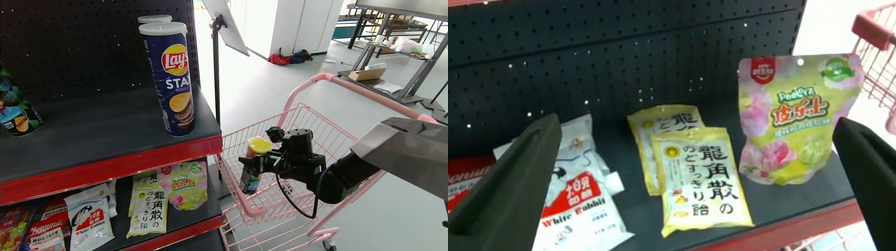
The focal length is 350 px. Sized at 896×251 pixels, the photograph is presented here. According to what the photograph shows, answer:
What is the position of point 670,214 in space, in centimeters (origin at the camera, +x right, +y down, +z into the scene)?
(-0.1, 12.5, 48.8)

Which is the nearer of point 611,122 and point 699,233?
point 699,233

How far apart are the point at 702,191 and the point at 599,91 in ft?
0.81

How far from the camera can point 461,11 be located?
1.542 feet

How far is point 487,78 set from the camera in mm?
535

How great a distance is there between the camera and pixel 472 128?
1.888ft

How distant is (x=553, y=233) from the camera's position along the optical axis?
45.8cm

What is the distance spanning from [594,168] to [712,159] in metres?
0.18

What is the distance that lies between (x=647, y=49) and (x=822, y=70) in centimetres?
27.0

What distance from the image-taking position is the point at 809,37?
71.5cm

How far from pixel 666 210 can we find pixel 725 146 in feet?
0.51

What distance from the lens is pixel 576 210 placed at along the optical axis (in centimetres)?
47.6

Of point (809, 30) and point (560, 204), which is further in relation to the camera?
point (809, 30)

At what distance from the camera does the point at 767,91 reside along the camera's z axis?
0.48 meters

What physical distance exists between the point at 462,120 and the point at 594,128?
8.14 inches

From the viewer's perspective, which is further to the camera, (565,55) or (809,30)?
(809,30)

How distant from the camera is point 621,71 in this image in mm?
599

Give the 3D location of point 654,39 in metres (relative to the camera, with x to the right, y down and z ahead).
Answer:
(-0.028, -0.139, 0.582)

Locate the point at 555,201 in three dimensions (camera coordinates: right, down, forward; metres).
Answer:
(-0.159, 0.105, 0.482)

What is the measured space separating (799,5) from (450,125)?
0.61 meters

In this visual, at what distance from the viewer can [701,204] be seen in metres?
0.50
